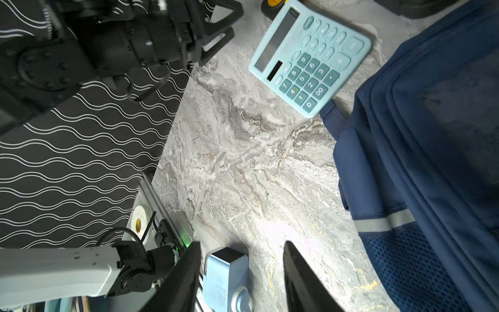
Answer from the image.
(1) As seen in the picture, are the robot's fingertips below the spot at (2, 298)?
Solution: no
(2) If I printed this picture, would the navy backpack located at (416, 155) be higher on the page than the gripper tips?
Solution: yes
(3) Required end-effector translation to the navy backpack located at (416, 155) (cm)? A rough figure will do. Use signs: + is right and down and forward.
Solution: [15, -2, 7]
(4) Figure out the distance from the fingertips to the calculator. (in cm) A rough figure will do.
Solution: 29
